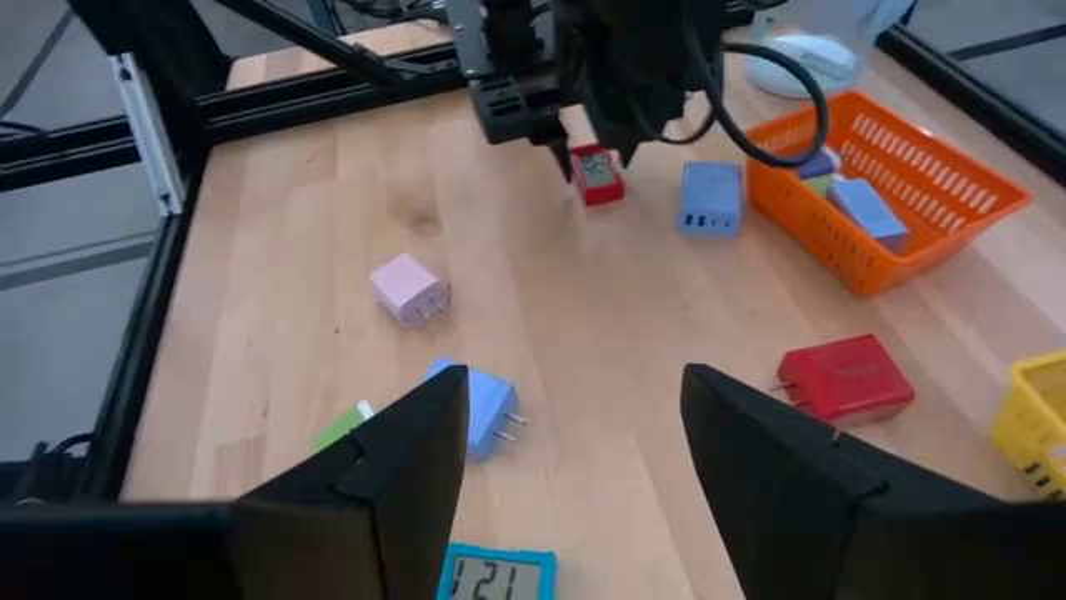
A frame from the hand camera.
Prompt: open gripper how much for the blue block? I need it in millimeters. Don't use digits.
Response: Forty-seven millimetres.

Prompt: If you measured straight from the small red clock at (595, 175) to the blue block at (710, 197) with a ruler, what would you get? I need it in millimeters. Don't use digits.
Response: One hundred one millimetres.

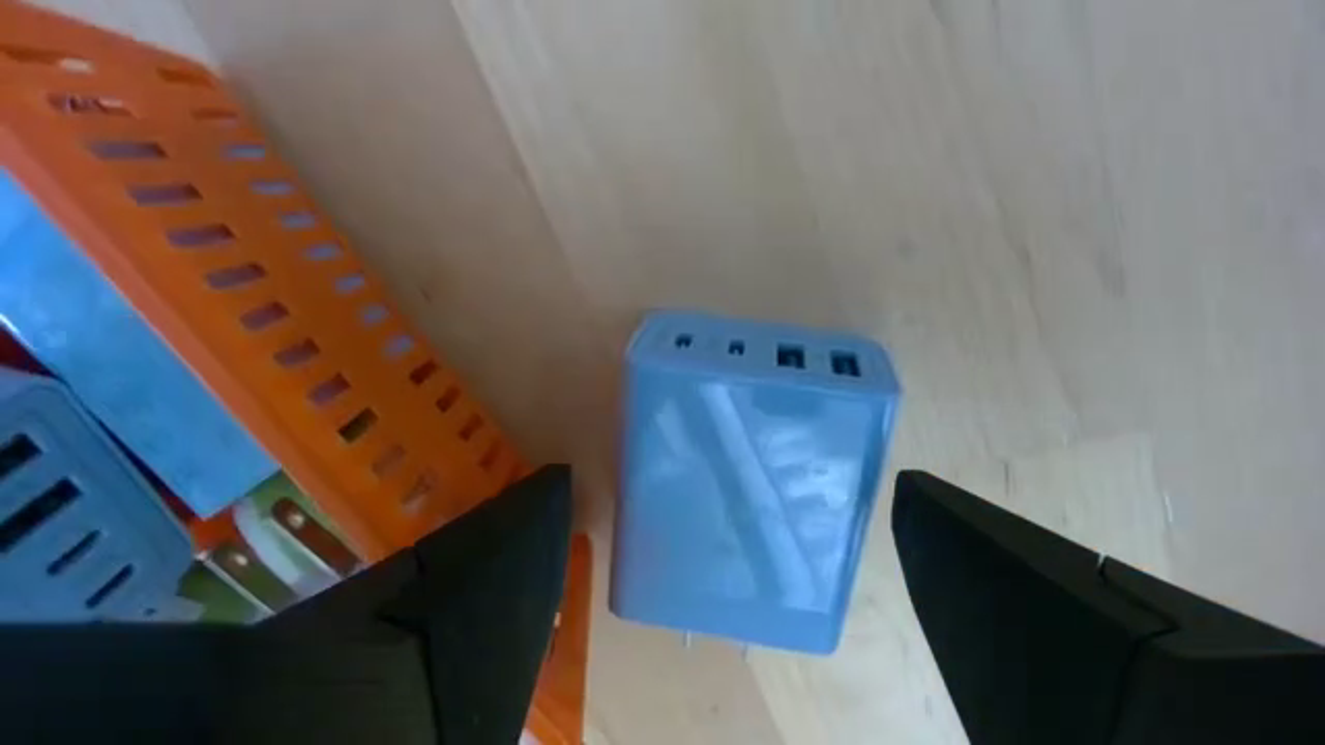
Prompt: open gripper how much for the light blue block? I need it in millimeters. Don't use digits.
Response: Forty-four millimetres.

